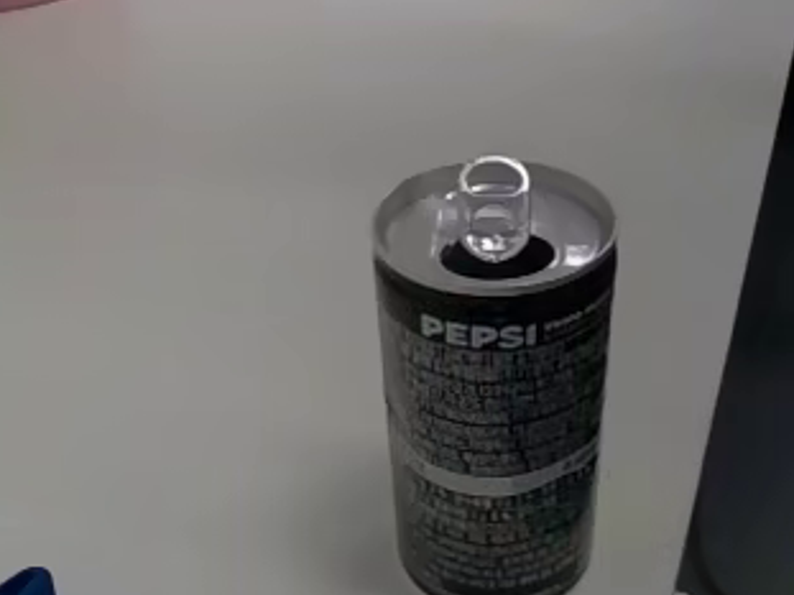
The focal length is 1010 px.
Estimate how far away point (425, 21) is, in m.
0.598
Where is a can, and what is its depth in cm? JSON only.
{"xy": [496, 310], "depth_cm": 19.7}
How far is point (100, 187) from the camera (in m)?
0.445
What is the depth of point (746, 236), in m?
0.396
